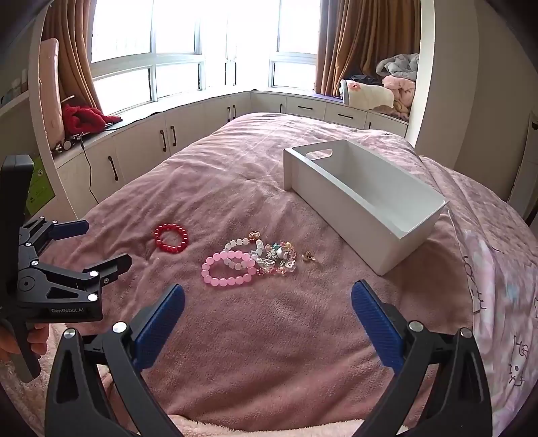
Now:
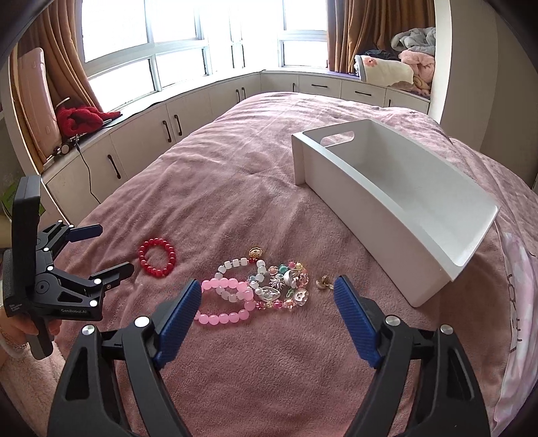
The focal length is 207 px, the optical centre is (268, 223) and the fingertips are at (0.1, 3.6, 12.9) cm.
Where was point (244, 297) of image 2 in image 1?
[248, 264]
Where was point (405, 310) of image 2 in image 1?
[371, 276]
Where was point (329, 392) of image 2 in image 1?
[319, 336]
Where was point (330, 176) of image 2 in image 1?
[313, 182]
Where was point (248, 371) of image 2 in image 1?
[253, 319]
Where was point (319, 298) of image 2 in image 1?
[305, 266]
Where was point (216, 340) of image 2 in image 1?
[225, 296]
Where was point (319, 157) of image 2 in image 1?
[305, 167]
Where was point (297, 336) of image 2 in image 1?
[290, 292]
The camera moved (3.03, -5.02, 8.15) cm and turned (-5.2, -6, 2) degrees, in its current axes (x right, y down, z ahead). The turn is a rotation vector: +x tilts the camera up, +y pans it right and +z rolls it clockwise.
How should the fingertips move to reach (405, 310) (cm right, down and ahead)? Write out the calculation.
Match in image 1: (371, 276)
Lens distortion: too large to triangulate
Estimated depth ~ 18.6 cm
Right of the camera ~ 15.9 cm
Down from the camera ~ 10.1 cm
Offset = (right, down, depth) - fingertips = (15.9, 10.1, 18.6) - (0.1, 3.6, 12.9) = (15.8, 6.5, 5.7) cm
Between the fingers? no
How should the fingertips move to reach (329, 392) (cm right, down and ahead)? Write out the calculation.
Match in image 1: (319, 336)
Lens distortion: too large to triangulate
Estimated depth ~ 14.6 cm
Right of the camera ~ 6.0 cm
Down from the camera ~ 16.7 cm
Offset = (right, down, depth) - fingertips = (6.0, 16.7, 14.6) - (0.1, 3.6, 12.9) = (5.9, 13.1, 1.7) cm
Between the fingers? no
